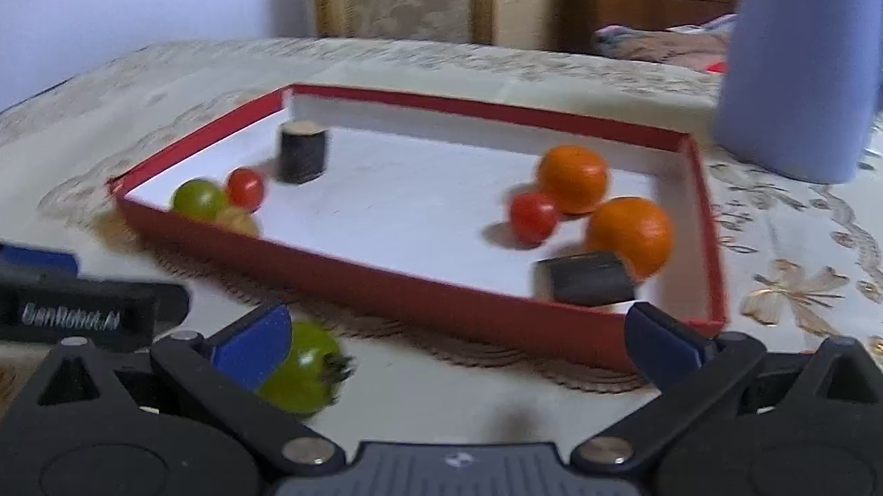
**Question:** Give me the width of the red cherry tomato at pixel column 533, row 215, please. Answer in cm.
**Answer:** Probably around 2.6 centimeters.

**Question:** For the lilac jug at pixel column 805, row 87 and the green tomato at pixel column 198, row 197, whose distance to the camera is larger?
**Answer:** Looks like the lilac jug.

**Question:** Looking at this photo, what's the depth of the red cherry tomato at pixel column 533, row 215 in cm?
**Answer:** Maybe 25.1 centimeters.

